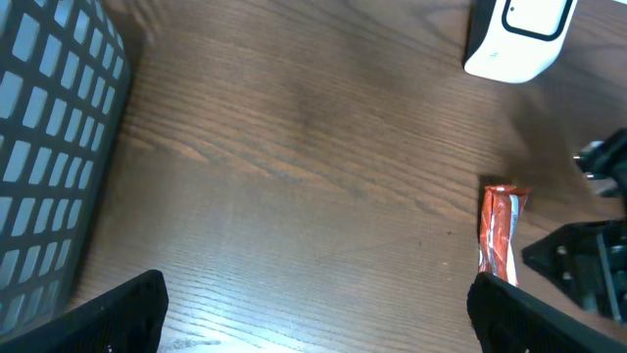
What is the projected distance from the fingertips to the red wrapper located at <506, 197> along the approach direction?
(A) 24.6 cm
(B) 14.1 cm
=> A
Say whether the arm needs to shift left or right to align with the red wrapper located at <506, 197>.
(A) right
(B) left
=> A
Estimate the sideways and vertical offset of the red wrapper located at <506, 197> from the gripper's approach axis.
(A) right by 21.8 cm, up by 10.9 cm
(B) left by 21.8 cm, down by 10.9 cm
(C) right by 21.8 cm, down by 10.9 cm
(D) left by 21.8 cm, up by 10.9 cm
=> C
